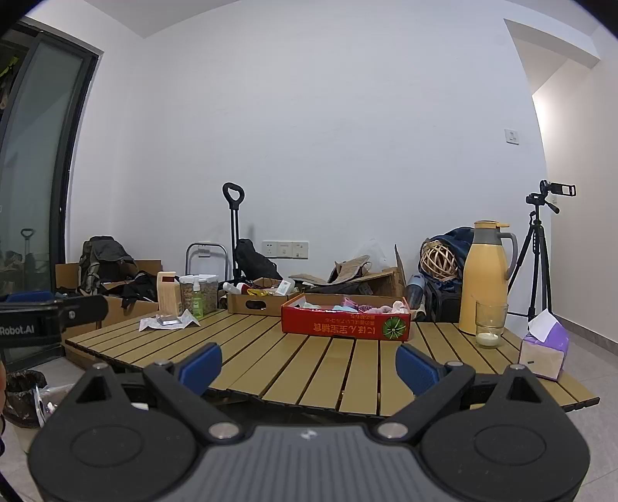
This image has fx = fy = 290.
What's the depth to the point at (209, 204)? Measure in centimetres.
159 cm.
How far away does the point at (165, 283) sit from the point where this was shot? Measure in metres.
0.85 m.
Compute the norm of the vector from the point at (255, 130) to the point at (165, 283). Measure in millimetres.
1089 mm.
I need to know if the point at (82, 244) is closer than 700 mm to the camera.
No.
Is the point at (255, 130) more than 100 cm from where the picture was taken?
Yes.
